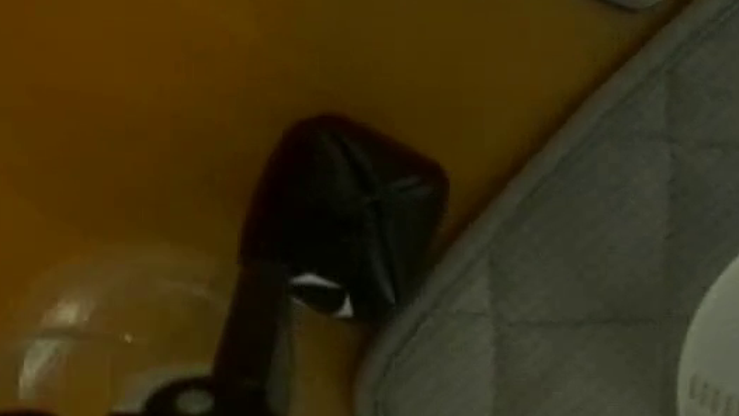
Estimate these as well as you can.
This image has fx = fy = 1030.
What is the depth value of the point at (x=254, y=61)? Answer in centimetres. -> The point at (x=254, y=61) has a depth from the camera of 30.8 cm.
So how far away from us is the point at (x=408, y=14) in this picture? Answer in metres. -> The camera sees the point at (x=408, y=14) at a depth of 0.308 m.
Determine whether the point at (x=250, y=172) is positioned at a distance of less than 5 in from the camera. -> no
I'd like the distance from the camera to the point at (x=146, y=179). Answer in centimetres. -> From where the picture was taken, the point at (x=146, y=179) is about 31.0 cm away.
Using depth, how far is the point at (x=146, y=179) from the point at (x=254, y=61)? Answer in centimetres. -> The vector from the point at (x=146, y=179) to the point at (x=254, y=61) has a length of 4.8 cm.
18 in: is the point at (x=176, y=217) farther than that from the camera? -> no
